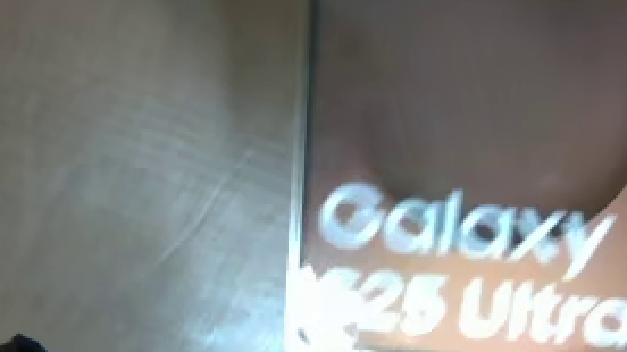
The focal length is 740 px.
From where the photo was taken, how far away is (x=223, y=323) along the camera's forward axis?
16.9cm

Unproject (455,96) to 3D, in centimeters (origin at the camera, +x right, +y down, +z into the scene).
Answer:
(2.7, -1.5, 13.7)

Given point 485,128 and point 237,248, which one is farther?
point 237,248

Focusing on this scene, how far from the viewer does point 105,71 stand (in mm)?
150

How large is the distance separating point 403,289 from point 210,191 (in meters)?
0.04

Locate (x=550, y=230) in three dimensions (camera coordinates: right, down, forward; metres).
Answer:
(0.048, 0.011, 0.144)

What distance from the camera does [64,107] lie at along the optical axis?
15.3 centimetres

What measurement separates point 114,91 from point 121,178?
0.060 ft

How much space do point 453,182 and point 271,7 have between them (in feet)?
0.16

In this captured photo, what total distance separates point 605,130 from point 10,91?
0.383 feet

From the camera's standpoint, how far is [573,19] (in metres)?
0.13

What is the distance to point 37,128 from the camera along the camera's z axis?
155mm

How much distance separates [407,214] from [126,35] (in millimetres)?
65

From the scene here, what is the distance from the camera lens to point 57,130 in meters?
0.15

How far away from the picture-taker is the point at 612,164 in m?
0.14

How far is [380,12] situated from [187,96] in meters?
0.04

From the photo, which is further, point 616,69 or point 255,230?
point 255,230

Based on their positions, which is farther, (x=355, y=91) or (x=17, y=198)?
(x=17, y=198)

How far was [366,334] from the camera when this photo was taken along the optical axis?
0.16m

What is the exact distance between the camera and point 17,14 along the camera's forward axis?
5.79 inches

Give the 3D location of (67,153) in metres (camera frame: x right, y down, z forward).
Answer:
(-0.049, -0.005, 0.157)
